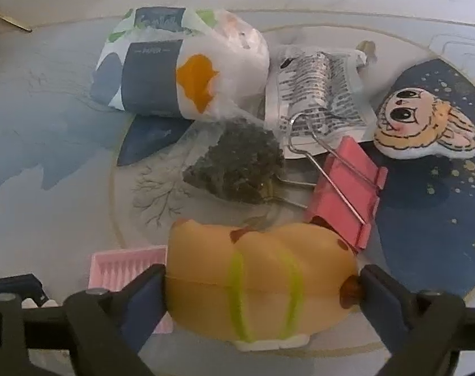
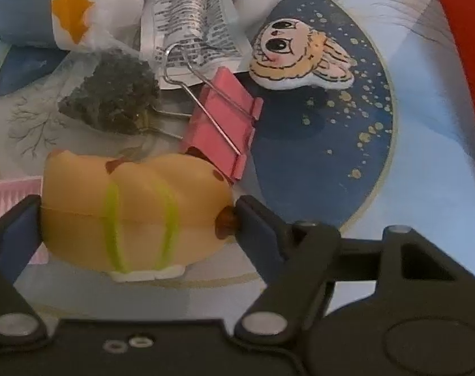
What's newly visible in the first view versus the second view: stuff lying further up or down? Up.
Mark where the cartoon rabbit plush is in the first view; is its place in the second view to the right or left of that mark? Left.
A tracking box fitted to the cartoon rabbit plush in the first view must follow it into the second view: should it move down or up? Up.
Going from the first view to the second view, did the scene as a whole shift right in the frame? No.
